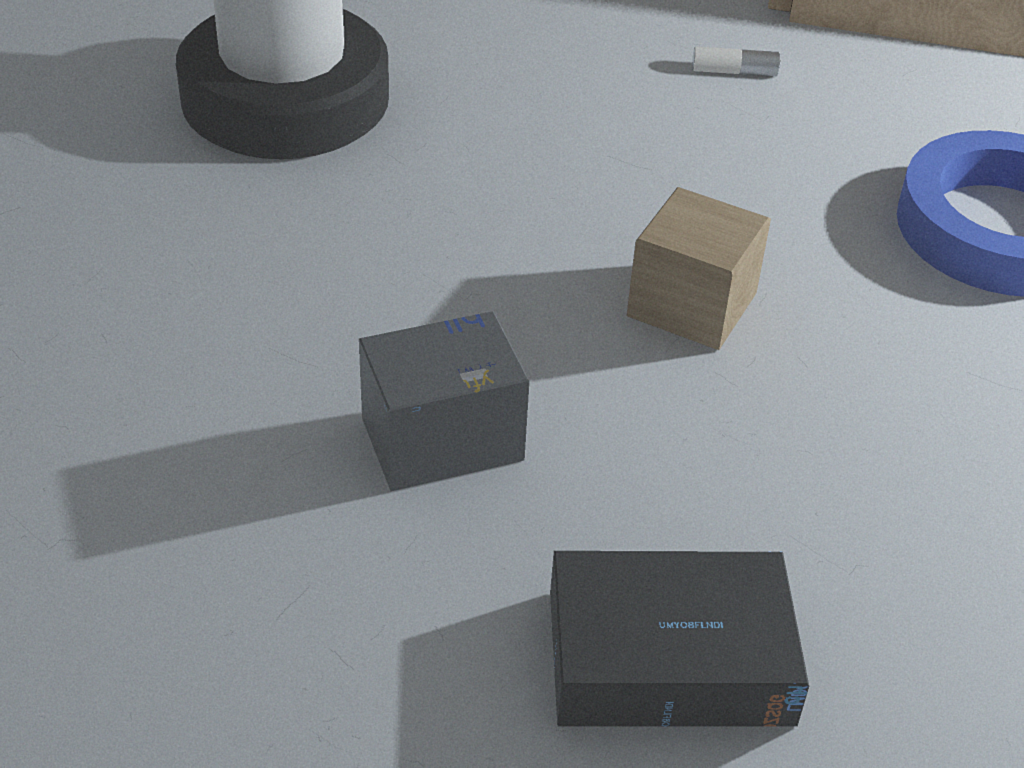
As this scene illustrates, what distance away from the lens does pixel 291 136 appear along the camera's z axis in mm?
815

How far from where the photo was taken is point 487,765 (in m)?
0.563

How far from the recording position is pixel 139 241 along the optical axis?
0.774m

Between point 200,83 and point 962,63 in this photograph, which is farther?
point 962,63

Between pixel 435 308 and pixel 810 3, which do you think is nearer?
pixel 435 308

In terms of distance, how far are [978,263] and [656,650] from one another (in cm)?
30.7

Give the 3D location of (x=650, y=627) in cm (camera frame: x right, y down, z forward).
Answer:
(5.2, 9.2, 57.7)

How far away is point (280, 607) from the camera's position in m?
0.611

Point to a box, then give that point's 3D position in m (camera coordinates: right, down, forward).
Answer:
(675, 639), at (0.061, 0.096, 0.573)

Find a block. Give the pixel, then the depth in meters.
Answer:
(697, 267), 0.704 meters

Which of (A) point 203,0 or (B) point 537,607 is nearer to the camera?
(B) point 537,607

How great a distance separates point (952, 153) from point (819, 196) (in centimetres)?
7.3

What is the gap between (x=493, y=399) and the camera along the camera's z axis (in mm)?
640

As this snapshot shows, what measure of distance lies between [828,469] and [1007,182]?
25.0 cm

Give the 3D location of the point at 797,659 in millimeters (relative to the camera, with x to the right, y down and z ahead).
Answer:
(106, 102, 568)

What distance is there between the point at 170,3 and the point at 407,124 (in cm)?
19.4

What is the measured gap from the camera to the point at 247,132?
0.814m

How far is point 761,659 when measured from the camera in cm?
56.8

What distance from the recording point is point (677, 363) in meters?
0.723
